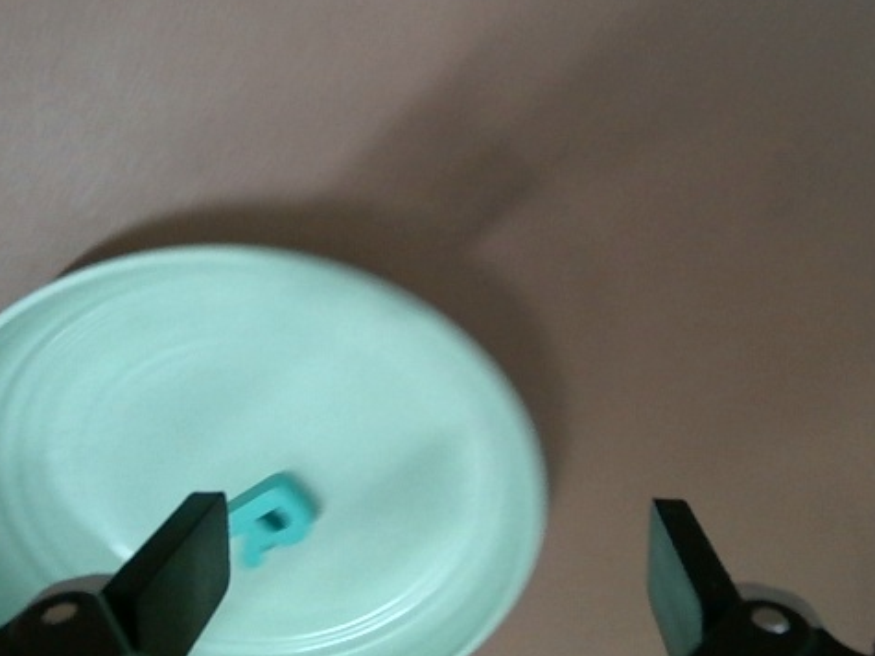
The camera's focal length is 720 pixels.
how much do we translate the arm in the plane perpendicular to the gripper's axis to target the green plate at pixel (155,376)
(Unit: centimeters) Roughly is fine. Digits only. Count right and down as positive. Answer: -10, -2
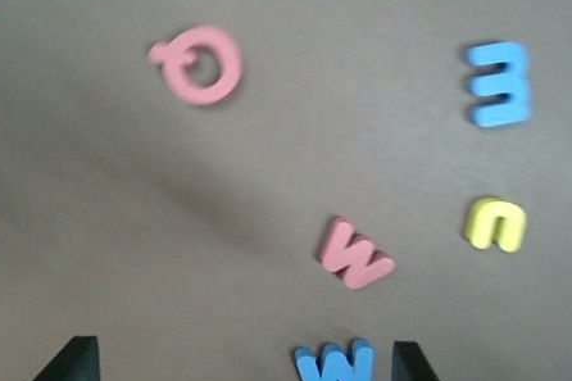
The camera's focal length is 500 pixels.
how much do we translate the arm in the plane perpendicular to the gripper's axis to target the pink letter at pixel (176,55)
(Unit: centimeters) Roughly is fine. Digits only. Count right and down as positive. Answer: -3, -11
